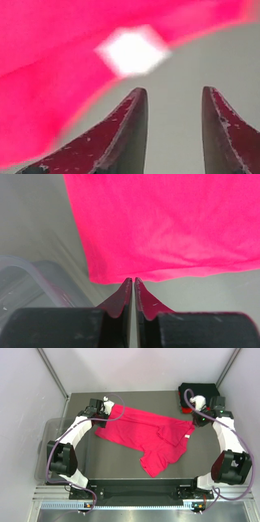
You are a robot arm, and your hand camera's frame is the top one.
Looking at the picture, what's the actual width of the label @ (131,50)?
(1) 106 mm (2) 43 mm (3) 27 mm (4) 67 mm
Answer: 2
